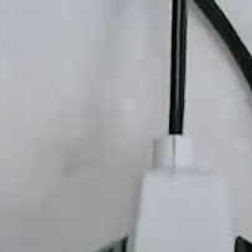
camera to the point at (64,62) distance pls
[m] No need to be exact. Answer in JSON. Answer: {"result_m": 0.14}
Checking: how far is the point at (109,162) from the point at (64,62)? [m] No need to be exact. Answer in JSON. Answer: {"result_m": 0.03}
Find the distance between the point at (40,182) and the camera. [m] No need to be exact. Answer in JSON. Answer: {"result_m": 0.15}
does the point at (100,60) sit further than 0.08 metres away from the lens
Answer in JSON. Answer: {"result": true}
